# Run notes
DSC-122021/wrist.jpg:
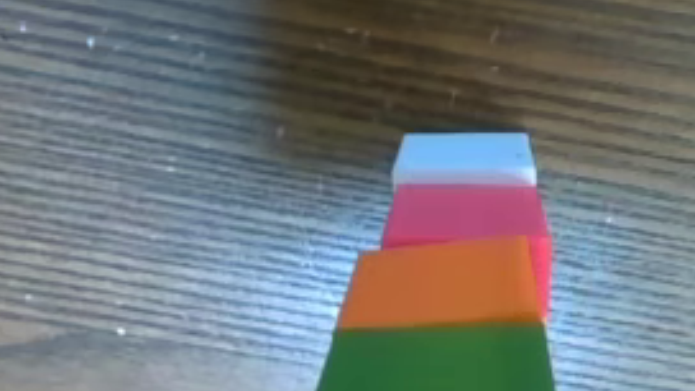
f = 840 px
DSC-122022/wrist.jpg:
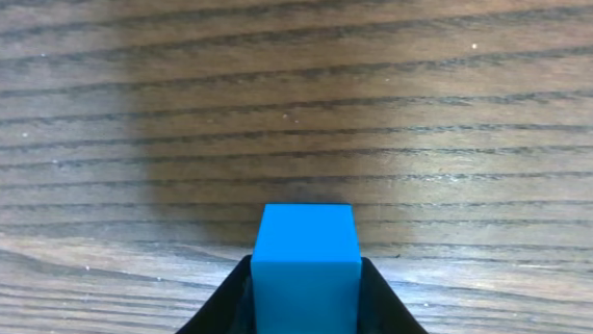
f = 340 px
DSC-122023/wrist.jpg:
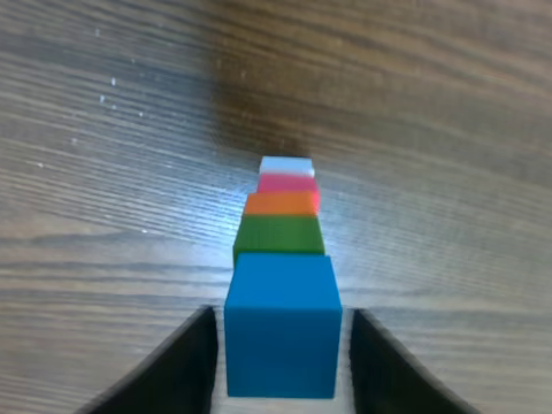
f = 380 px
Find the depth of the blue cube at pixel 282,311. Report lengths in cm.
8.2 centimetres

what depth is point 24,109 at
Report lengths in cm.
19.3 centimetres

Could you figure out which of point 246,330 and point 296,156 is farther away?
point 296,156

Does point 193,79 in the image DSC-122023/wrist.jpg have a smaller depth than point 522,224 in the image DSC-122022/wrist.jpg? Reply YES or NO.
NO

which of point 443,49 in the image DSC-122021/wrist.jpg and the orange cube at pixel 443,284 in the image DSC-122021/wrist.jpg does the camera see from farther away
point 443,49 in the image DSC-122021/wrist.jpg

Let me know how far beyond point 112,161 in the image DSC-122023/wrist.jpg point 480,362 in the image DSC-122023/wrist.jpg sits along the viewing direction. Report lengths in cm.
3.7 centimetres

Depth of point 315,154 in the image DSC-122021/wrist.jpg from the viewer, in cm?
17.7 centimetres

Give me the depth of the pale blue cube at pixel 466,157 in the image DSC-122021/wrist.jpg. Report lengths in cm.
15.7 centimetres

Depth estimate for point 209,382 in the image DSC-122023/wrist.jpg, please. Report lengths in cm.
9.6 centimetres

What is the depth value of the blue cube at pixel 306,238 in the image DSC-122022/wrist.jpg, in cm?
8.7 centimetres

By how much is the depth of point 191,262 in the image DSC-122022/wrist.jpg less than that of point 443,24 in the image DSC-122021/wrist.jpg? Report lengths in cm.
5.1 centimetres

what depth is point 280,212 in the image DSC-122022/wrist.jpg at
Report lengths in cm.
9.8 centimetres

